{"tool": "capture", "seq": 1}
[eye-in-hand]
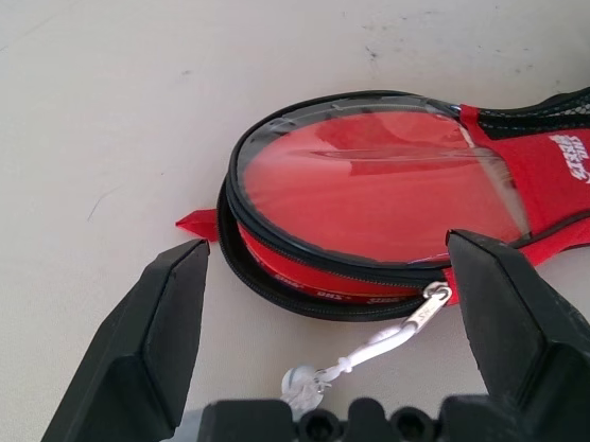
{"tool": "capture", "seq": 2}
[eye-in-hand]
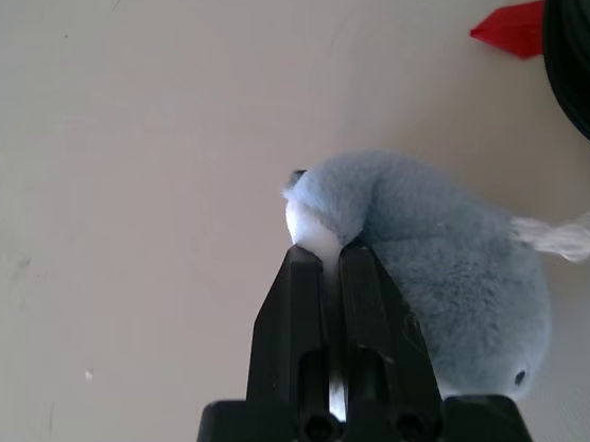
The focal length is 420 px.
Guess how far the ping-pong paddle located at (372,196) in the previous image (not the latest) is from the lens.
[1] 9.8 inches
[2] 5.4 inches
[1] 9.8 inches
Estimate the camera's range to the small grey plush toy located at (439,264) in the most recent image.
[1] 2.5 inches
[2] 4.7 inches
[2] 4.7 inches
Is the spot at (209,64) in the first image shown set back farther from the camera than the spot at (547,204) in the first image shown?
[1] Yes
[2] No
[1] Yes
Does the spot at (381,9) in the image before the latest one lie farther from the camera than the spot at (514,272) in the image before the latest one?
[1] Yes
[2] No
[1] Yes
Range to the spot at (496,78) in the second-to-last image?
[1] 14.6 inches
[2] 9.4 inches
[1] 14.6 inches
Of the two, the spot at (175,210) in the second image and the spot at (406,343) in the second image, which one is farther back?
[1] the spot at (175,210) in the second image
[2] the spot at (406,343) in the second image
[1] the spot at (175,210) in the second image
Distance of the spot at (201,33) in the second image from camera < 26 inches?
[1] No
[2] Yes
[2] Yes
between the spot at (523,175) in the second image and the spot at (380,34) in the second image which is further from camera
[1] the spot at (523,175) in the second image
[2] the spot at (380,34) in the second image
[2] the spot at (380,34) in the second image
